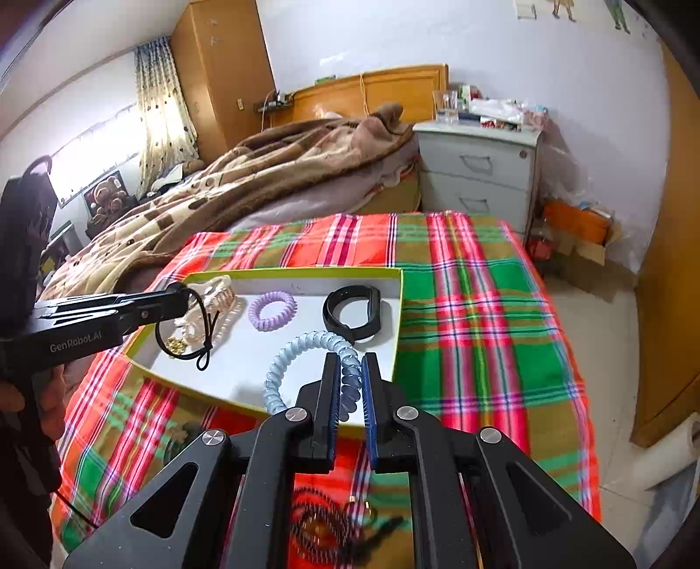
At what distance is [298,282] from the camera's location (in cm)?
28.4

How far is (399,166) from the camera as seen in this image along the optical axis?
84.2cm

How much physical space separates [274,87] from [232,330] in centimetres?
225.0

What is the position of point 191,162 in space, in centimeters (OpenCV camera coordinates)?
(-146.0, -123.0, 198.4)

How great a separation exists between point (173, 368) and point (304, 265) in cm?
20.0

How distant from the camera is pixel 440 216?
14.71 inches

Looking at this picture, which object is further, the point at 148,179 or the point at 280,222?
the point at 148,179

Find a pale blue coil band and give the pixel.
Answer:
[306, 363]

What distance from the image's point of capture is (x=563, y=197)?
0.72 m

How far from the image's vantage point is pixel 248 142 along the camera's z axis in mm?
1270

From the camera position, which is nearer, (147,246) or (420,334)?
(420,334)

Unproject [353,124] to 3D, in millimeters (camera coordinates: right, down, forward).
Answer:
(24, -714, 976)

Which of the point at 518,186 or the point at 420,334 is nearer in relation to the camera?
the point at 420,334

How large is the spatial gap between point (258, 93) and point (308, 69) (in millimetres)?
488

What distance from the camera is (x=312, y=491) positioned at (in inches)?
5.58

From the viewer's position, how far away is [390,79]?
1.00 meters

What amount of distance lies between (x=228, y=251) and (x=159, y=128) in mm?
2470

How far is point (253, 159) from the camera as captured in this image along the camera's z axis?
45.69 inches
